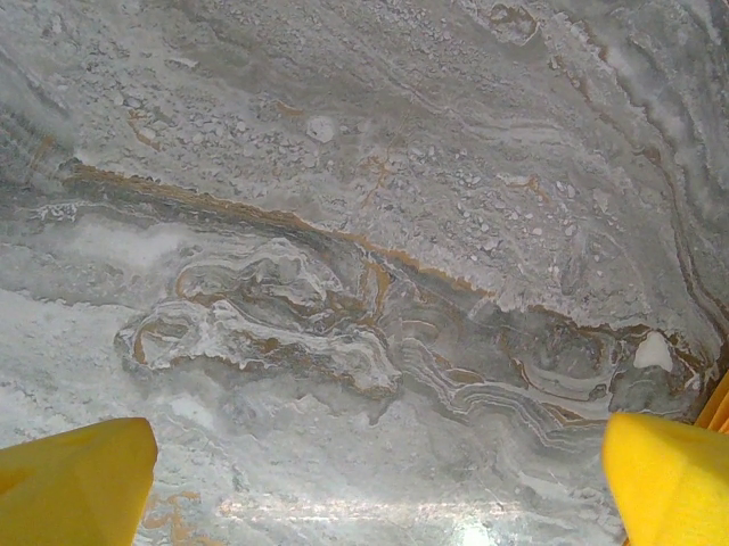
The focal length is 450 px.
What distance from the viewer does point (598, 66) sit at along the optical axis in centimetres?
19.5

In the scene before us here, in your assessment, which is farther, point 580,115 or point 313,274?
point 580,115

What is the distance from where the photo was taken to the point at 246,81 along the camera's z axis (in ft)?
0.54

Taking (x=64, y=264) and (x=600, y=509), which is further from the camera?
(x=600, y=509)

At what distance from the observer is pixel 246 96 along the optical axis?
0.16 meters

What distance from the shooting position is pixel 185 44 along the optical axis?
0.522 ft

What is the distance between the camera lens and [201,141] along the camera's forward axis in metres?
0.16

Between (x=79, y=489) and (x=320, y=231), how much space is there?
0.380 ft

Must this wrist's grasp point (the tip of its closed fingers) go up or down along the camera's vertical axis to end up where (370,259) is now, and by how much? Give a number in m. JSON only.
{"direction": "up", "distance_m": 0.040}

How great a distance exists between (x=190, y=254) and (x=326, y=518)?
115mm

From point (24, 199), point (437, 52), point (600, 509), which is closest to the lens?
point (24, 199)

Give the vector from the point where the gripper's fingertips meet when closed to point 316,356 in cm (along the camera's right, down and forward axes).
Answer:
(-2.2, -0.3, 7.9)

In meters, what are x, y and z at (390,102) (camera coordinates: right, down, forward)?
(0.008, -0.067, 0.176)

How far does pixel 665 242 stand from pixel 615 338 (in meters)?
0.05

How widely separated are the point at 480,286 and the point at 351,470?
9.1 cm

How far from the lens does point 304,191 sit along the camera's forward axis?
17.0 centimetres

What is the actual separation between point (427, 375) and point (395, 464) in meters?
0.04

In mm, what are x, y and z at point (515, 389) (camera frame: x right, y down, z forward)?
(62, 50, 191)

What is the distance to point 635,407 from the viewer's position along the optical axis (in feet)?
0.67

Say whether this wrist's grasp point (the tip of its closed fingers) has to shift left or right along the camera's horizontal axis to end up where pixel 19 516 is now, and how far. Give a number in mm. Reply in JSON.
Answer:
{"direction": "left", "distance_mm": 49}

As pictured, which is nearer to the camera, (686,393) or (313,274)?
(313,274)

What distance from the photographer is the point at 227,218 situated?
16.4 centimetres

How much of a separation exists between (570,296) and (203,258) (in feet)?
0.50

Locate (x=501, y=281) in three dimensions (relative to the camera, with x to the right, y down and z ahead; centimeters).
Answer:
(5.5, 0.3, 18.8)

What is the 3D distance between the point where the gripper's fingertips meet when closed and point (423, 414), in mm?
94

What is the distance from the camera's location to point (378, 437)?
0.18 metres

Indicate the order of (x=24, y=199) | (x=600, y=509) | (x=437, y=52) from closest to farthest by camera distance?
1. (x=24, y=199)
2. (x=437, y=52)
3. (x=600, y=509)
